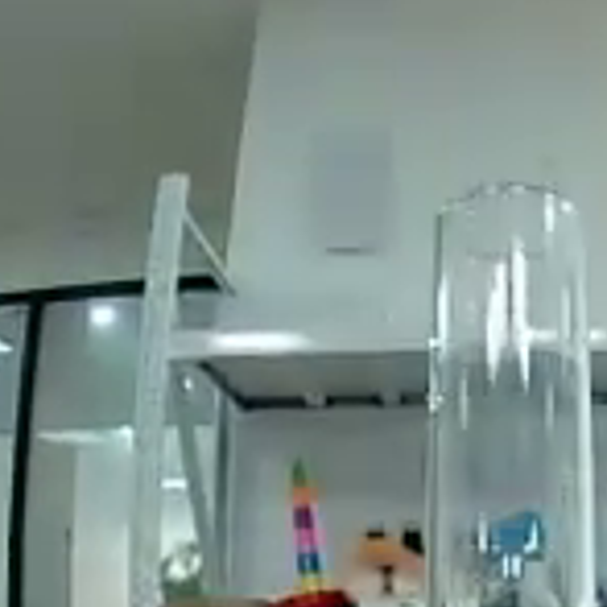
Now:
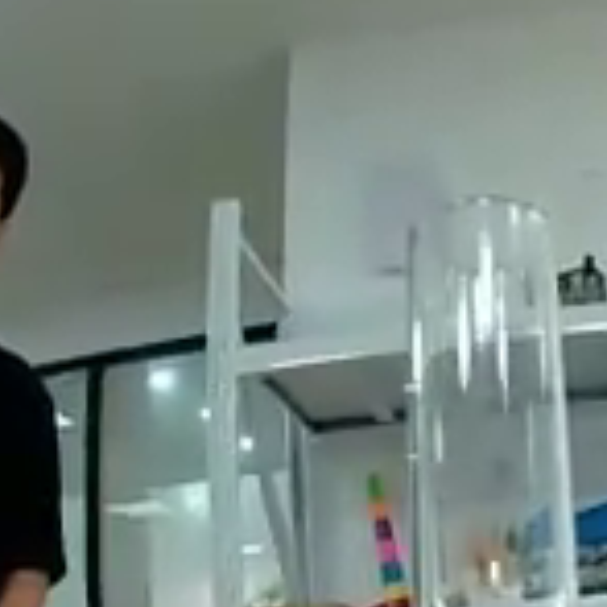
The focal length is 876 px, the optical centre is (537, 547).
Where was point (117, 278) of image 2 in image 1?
[68, 209]
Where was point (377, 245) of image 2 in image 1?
[330, 223]
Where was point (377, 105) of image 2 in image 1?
[341, 75]
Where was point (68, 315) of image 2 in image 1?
[12, 249]
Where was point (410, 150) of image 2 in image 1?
[369, 126]
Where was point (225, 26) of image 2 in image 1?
out of view
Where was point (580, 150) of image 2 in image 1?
[541, 144]
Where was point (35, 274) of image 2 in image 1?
out of view
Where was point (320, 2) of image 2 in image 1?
out of view
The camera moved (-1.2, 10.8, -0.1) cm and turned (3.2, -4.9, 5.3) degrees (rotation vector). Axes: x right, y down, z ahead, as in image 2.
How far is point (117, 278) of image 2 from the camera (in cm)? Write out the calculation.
Same point in image 1: (68, 209)
Lens distortion: too large to triangulate
Estimated depth: about 313.4 cm
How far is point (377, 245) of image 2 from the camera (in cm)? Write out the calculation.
Same point in image 1: (330, 223)
Lens distortion: too large to triangulate
Estimated depth: about 193.0 cm
